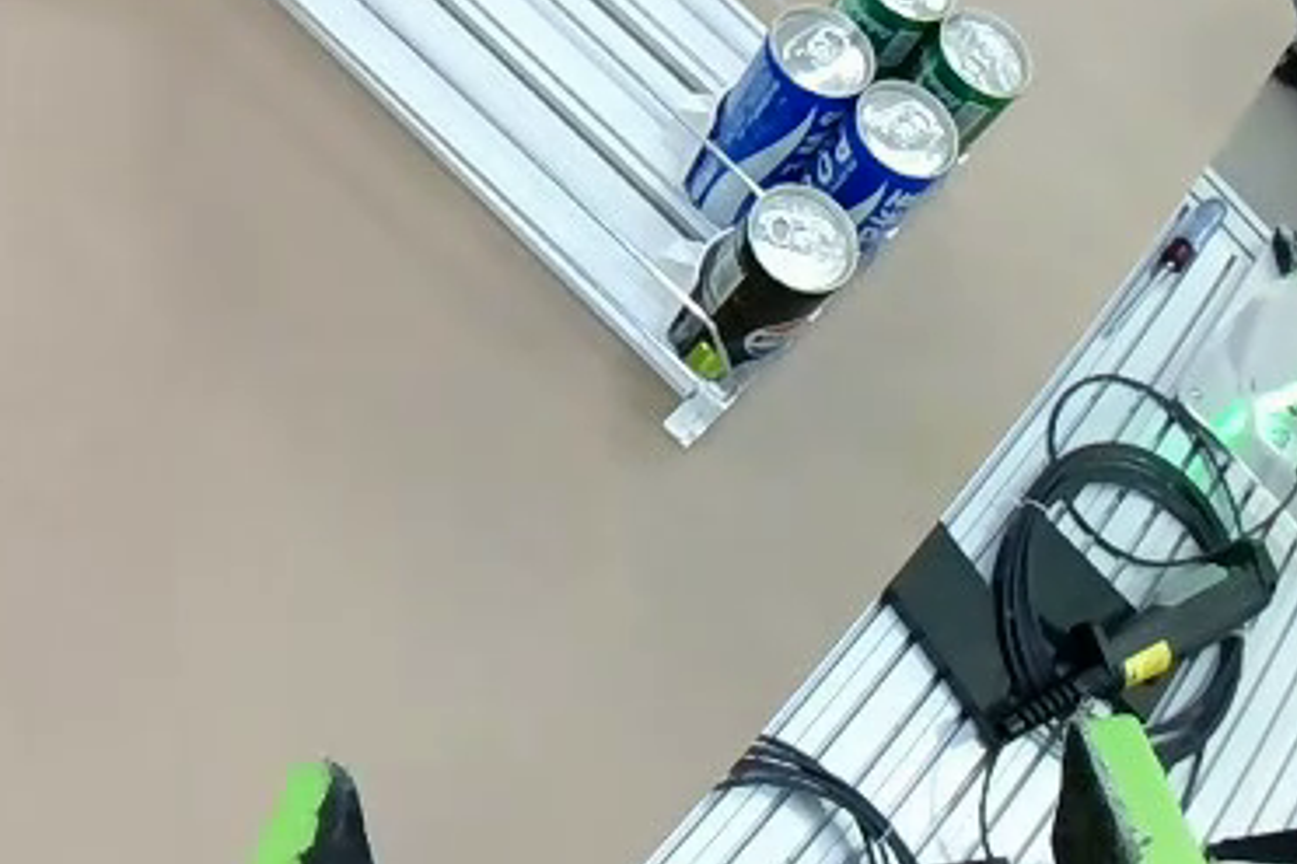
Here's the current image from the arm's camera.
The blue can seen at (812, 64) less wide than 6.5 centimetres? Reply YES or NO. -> YES
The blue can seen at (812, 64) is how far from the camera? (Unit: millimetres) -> 553
